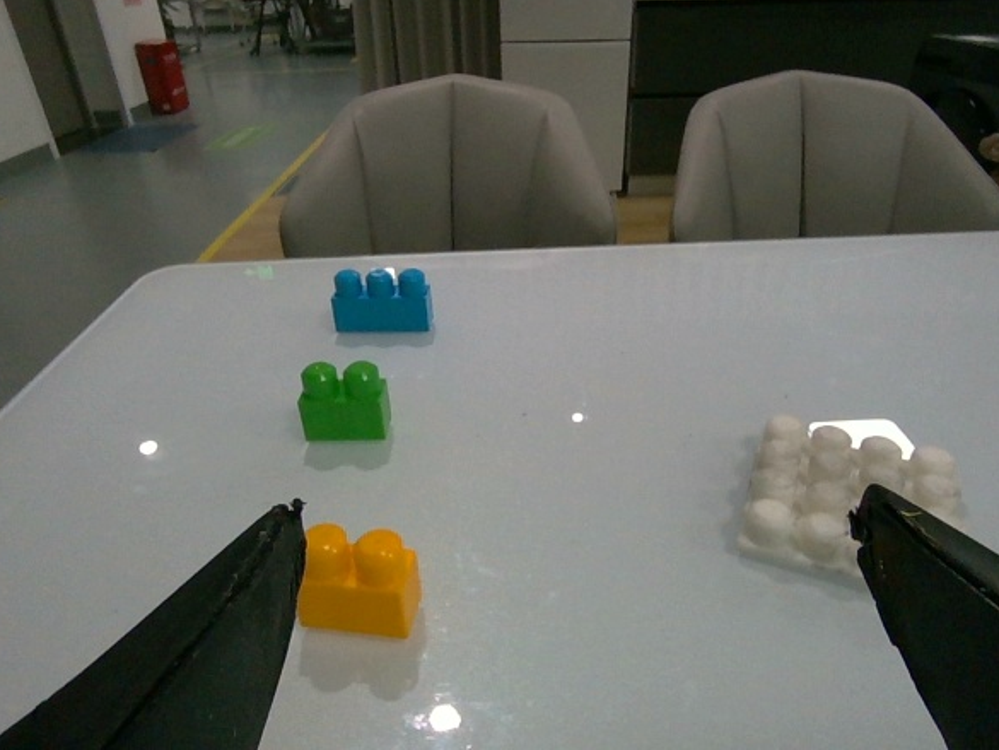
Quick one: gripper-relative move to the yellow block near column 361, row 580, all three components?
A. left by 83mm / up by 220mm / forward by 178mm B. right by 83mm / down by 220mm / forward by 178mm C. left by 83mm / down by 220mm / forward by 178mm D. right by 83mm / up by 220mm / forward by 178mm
C. left by 83mm / down by 220mm / forward by 178mm
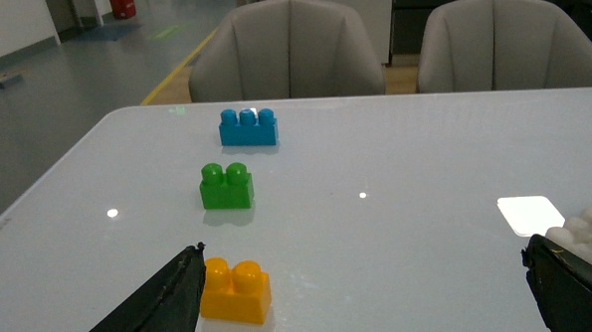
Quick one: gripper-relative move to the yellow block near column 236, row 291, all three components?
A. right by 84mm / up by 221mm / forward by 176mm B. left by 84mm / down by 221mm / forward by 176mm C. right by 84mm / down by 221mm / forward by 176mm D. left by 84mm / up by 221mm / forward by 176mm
B. left by 84mm / down by 221mm / forward by 176mm
